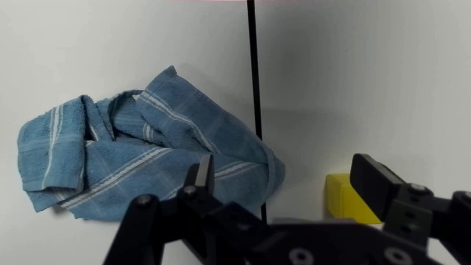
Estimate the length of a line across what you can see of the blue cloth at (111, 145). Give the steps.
Real span: about 30.3 cm
Endpoints: (18, 151), (258, 137)
Span in pixels = sqrt((258 - 18)^2 + (151 - 137)^2) = 240 px
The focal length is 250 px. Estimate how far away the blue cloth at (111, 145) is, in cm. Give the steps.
Depth = focal length * real span / span in pixels = 250 * 30.3 / 240 = 31.6 cm
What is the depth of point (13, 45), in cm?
35.0
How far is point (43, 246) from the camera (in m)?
0.374
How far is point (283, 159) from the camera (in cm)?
34.7
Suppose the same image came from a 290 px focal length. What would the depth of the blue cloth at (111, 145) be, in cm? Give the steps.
Depth = focal length * real span / span in pixels = 290 * 30.3 / 240 = 36.6 cm
